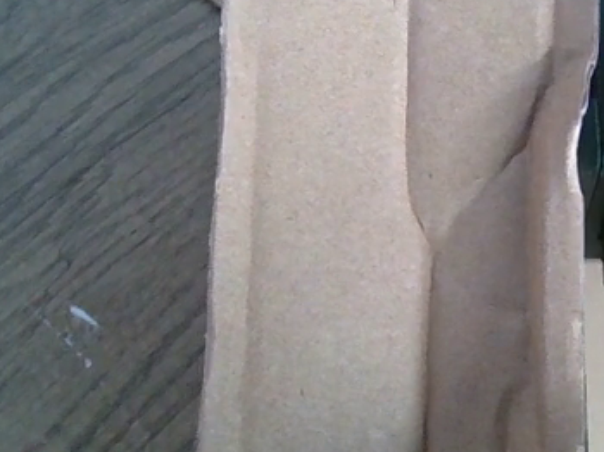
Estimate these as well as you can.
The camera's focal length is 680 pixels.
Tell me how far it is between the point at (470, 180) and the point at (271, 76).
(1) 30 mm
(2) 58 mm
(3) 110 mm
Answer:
1
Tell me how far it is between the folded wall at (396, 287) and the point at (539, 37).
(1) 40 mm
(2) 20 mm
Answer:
1
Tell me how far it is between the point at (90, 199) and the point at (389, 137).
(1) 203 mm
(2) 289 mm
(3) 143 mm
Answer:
1
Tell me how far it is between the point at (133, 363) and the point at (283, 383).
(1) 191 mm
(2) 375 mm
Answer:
1
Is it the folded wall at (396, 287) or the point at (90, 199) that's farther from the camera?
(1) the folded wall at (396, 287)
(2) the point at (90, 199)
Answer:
2
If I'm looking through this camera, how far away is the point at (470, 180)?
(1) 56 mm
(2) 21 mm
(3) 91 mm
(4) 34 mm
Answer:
3
